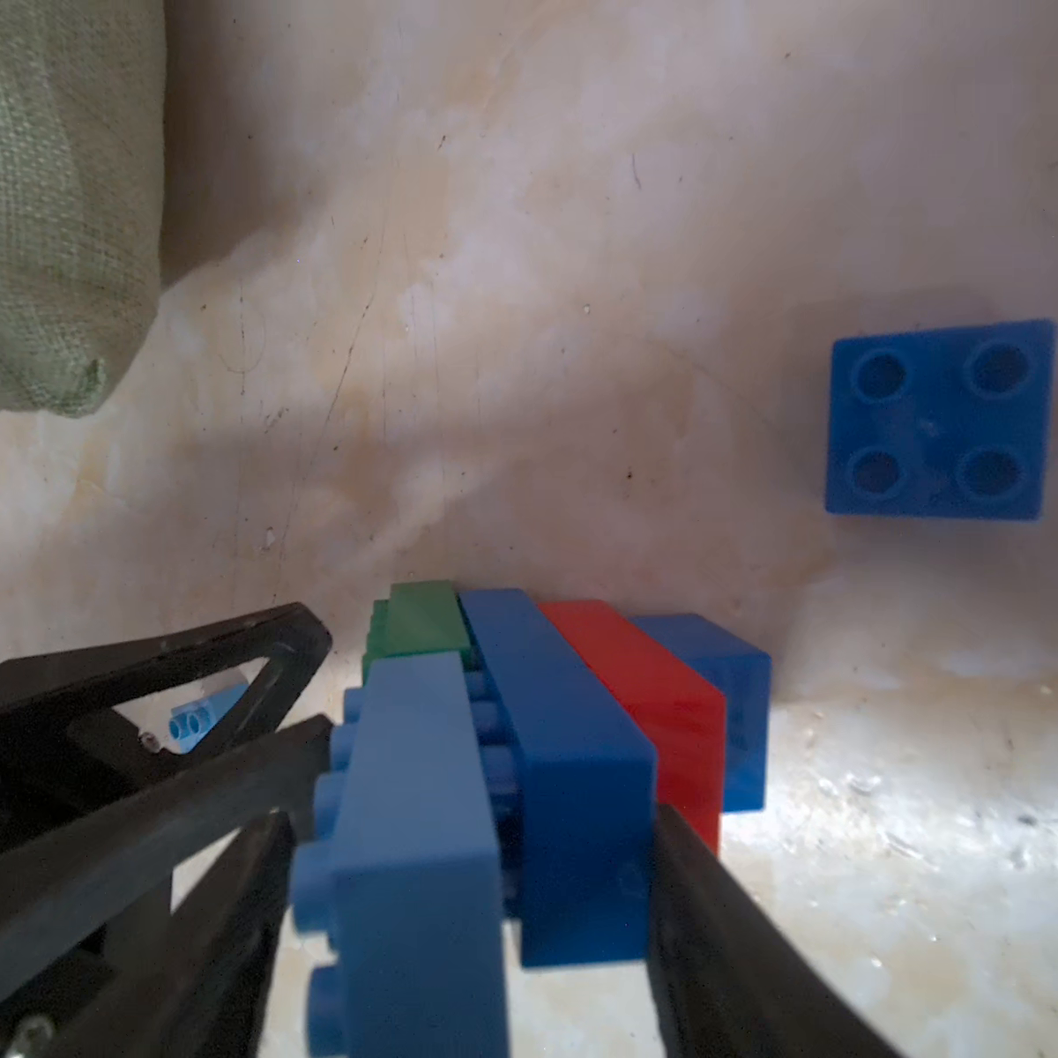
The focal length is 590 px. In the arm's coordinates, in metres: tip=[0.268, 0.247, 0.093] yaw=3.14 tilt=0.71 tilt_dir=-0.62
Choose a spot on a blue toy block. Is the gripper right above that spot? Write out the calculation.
Blue toy block: at (938, 398)
Where the gripper would land: (456, 859)
Offset right in the image ~ 0.061 m
Offset up in the image ~ 0.071 m
Image right, in the arm's axes = (cos(yaw), sin(yaw)) = (cos(3.14), sin(3.14)) = (-1.000, 0.002)
Image up, in the arm's axes = (-sin(yaw), cos(yaw)) = (-0.002, -1.000)
Move = offset right * image right + offset up * image up = 0.061 * (-1.000, 0.002) + 0.071 * (-0.002, -1.000) = (-0.061, -0.071) m
Goal = tip + move = (0.268, 0.247) + (-0.061, -0.071) = (0.207, 0.176) m
Length of the move = sqrt((-0.061)**2 + (-0.071)**2) = 0.094 m
Lined up (within 0.02 m)? 0.094 >= 0.02, so no
